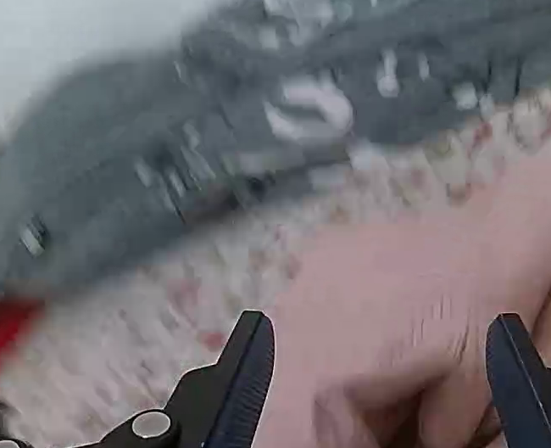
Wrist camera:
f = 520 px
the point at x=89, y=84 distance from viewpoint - 31.5 in
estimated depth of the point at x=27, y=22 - 42.3 in
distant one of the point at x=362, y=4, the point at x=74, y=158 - the point at x=74, y=158
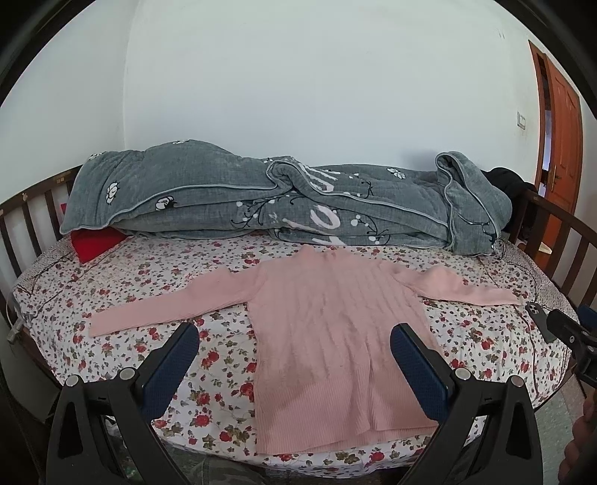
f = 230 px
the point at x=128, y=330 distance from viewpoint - 14.2 in
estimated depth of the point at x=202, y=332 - 15.1 in
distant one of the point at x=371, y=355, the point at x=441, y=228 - the point at x=441, y=228
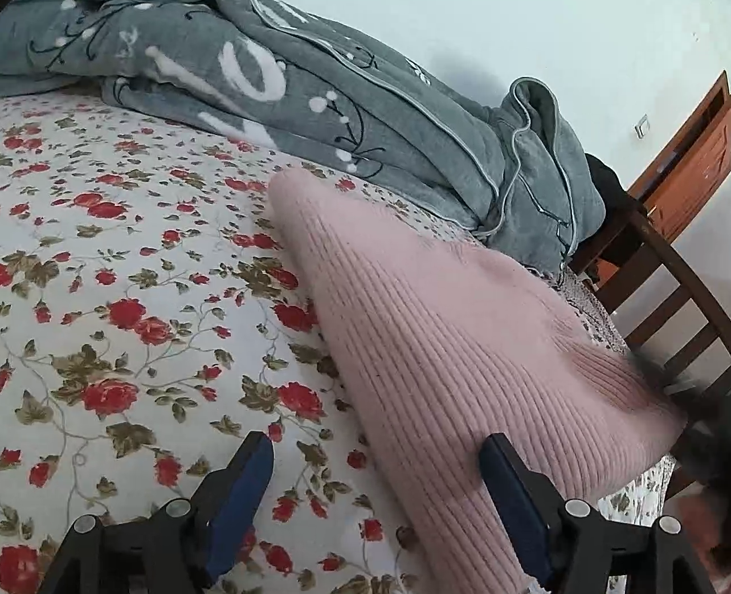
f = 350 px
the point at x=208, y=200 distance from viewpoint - 9.6 in
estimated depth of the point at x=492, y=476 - 4.0 in
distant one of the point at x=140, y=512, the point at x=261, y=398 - the point at x=261, y=398
